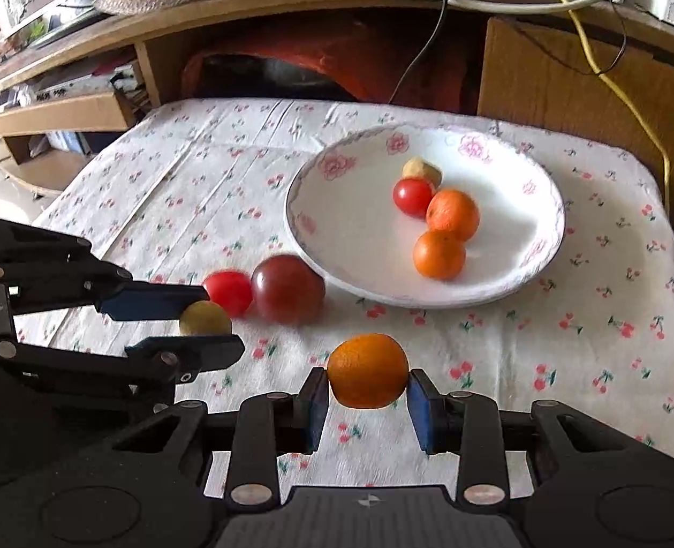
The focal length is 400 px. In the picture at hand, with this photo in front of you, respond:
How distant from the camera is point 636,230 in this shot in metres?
0.241

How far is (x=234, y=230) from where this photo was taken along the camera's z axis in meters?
0.296

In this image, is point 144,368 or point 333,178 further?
point 333,178

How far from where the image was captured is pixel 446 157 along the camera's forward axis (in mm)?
301

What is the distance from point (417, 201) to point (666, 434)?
21.3cm

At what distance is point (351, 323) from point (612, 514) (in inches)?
7.57

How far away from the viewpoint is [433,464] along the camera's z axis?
0.170m

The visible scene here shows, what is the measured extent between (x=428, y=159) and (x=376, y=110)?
97 millimetres

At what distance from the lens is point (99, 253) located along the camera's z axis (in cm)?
29.3

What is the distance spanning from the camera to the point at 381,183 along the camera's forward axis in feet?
0.973

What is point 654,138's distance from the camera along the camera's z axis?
25.5 cm

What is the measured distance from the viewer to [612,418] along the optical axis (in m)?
0.162

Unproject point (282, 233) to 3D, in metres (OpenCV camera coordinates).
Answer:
(-0.040, -0.029, 0.289)

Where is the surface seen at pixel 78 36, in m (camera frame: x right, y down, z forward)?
(-0.419, -0.372, 0.445)

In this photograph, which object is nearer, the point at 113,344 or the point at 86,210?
the point at 113,344

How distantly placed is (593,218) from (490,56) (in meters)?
0.174

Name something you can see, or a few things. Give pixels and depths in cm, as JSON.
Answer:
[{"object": "plate", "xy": [540, 247], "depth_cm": 21.5}]

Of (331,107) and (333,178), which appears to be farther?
(331,107)
